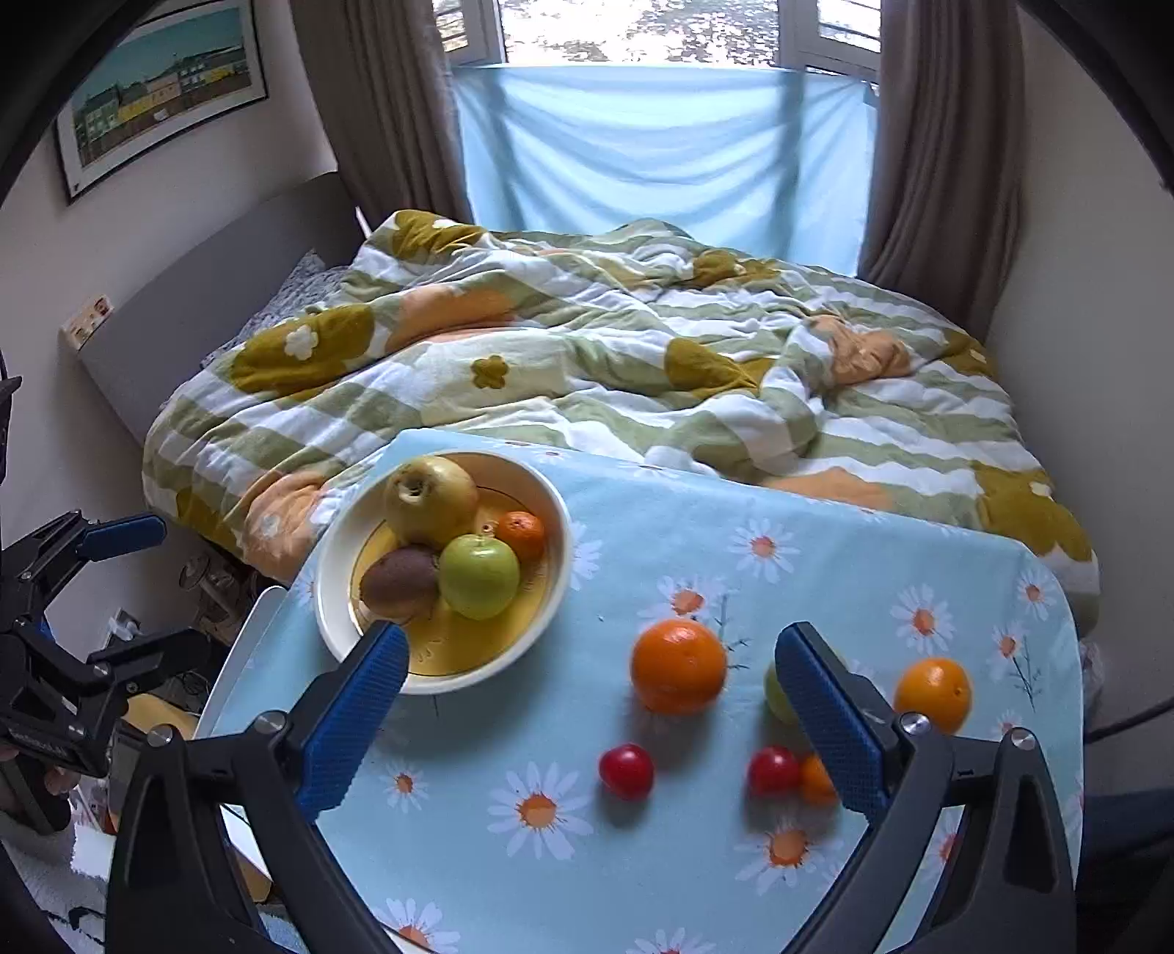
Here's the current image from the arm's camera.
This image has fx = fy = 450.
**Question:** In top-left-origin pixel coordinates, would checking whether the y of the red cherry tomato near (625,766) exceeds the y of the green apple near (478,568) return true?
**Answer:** yes

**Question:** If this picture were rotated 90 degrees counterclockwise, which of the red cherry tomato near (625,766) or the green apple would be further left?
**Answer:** the green apple

